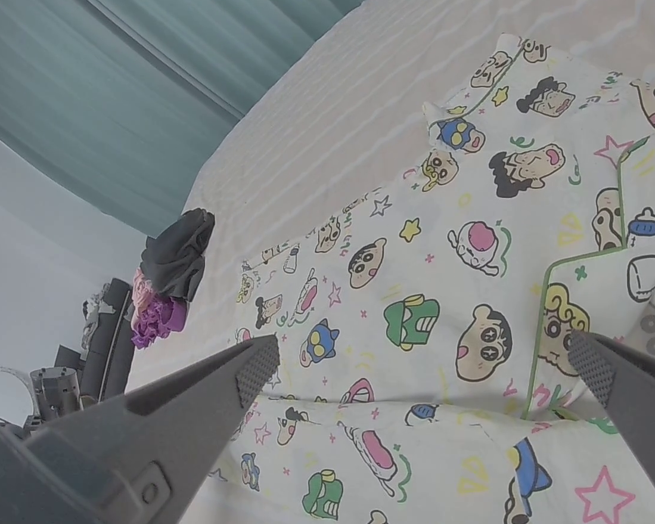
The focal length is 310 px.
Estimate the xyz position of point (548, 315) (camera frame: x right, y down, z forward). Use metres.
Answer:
(0.112, 0.034, 0.136)

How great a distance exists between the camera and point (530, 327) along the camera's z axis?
152 mm

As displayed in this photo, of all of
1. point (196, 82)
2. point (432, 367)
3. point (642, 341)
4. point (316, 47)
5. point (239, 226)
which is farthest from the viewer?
point (196, 82)

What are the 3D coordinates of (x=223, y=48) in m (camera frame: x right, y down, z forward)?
(-0.586, -1.014, 1.330)

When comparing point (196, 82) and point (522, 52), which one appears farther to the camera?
point (196, 82)

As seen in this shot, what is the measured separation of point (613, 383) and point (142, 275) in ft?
3.510

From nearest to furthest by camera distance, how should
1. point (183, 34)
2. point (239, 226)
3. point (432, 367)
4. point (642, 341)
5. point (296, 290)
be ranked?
point (642, 341) < point (432, 367) < point (296, 290) < point (239, 226) < point (183, 34)

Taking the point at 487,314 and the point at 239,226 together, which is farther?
the point at 239,226

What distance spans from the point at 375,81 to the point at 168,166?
6.222ft

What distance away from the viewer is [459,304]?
21.1cm

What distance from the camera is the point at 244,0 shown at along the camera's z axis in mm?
1132

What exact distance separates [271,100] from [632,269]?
4.021 ft

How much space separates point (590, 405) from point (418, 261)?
0.166m

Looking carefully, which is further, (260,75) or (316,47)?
(260,75)

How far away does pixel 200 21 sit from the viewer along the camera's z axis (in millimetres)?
1219

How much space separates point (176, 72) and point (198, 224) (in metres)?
1.157

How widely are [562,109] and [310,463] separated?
13.80 inches

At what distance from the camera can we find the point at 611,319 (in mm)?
112

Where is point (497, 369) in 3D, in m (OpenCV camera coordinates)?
(0.096, 0.068, 0.164)

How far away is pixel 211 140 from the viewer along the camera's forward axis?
1772 mm

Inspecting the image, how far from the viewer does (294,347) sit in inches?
13.84

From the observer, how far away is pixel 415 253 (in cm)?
25.9

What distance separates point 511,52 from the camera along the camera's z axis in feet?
0.742
